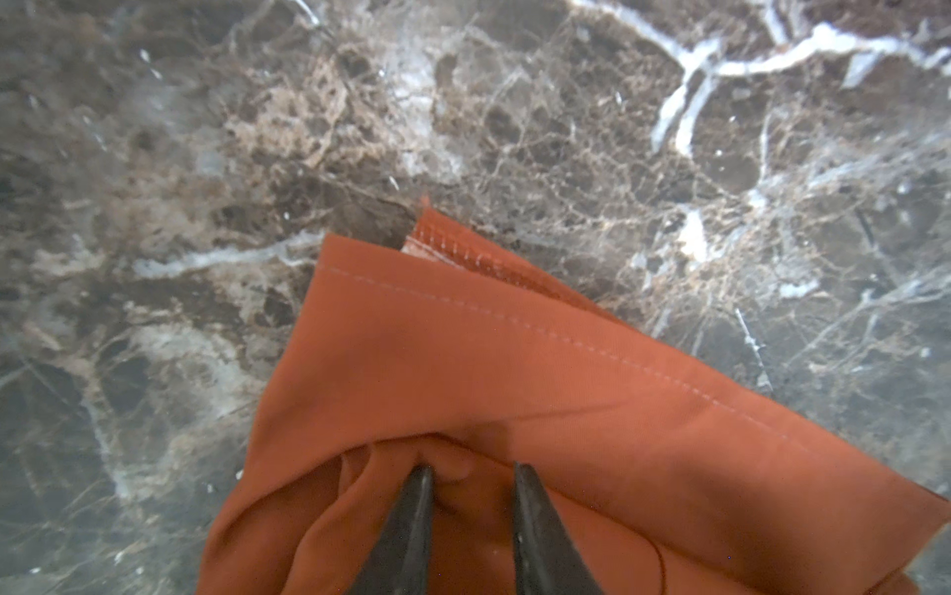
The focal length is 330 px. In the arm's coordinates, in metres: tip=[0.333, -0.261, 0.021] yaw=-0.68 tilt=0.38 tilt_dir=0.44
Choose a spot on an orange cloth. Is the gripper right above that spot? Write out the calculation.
Orange cloth: at (705, 453)
Spot straight below the gripper: (471, 485)
Error right in the picture: about 0.078 m
Error up in the picture: about 0.000 m
Picture right, in the arm's axes = (cos(yaw), sin(yaw)) = (cos(-0.68), sin(-0.68)) = (0.778, -0.629)
Picture up, in the arm's axes = (-sin(yaw), cos(yaw)) = (0.629, 0.778)
Move = error right * picture right + error up * picture up = 0.078 * (0.778, -0.629) + 0.000 * (0.629, 0.778) = (0.061, -0.049) m
Goal = tip + move = (0.333, -0.261) + (0.061, -0.049) = (0.394, -0.310) m
Length of the move = sqrt(0.061^2 + (-0.049)^2) = 0.078 m
Lined up (within 0.02 m)? 0.078 >= 0.02, so no
